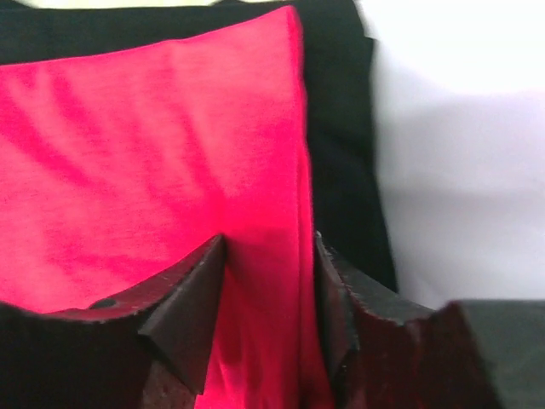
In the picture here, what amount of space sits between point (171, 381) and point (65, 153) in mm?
119

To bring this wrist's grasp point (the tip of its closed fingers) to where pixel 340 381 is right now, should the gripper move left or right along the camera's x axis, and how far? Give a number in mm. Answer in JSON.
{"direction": "right", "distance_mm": 21}

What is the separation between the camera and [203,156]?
0.485ft

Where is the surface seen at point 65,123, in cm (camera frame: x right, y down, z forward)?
(-9.9, -3.6, 15.2)

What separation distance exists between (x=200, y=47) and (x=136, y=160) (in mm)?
62

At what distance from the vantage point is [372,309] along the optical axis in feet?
0.228

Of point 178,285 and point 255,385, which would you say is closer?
point 178,285

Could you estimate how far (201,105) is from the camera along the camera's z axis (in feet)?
0.500

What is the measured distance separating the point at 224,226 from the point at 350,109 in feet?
0.336

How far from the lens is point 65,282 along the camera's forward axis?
144mm

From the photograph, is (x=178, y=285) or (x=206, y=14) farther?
(x=206, y=14)

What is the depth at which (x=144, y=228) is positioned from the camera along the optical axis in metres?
0.148

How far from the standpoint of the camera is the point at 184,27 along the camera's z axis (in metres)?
0.172

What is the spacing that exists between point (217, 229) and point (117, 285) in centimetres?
5.1

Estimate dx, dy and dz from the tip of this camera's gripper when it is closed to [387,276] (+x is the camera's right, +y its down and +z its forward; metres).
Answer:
(0.069, 0.025, 0.046)

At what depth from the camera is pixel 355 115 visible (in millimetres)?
191

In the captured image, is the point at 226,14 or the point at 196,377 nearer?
the point at 196,377

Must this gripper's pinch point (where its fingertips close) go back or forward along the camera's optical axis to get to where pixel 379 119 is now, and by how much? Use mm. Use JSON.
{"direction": "forward", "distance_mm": 46}

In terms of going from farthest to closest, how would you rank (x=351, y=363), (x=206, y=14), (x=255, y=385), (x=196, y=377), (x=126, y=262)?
(x=206, y=14), (x=126, y=262), (x=255, y=385), (x=196, y=377), (x=351, y=363)

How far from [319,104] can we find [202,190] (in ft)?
0.282

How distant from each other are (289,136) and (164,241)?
7.1 cm

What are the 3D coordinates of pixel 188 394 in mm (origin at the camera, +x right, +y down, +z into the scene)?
(-26, 55, 95)

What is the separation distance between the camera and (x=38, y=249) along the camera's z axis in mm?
145

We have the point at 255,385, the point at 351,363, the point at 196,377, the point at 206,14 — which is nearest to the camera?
the point at 351,363

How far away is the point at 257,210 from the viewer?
133 millimetres

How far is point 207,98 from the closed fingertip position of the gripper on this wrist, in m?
0.072

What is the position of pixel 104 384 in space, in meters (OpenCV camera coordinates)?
(-0.030, 0.031, 0.056)
